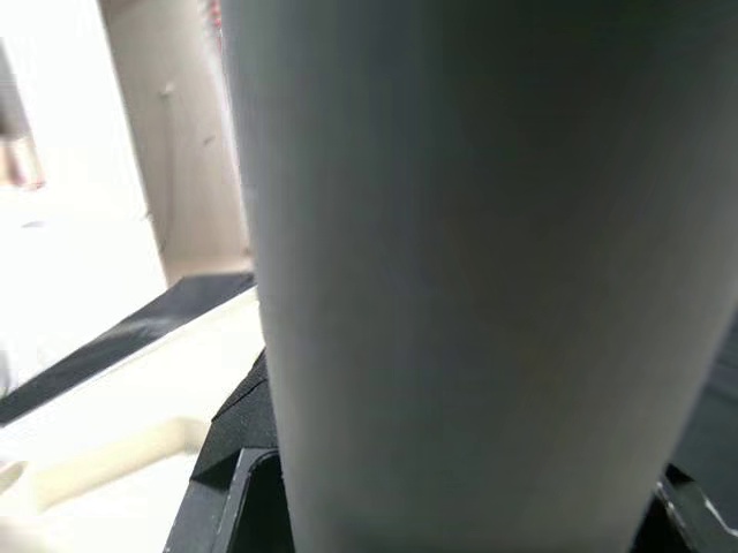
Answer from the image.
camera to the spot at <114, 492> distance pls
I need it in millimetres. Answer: About 315 millimetres.
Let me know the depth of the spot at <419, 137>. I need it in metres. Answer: About 0.039 metres.
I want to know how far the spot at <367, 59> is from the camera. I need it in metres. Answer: About 0.038 metres.
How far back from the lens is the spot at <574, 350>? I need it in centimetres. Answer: About 4.5 centimetres.
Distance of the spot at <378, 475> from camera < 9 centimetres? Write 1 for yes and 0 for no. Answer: 1
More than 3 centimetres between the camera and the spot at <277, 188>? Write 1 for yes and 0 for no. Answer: 1
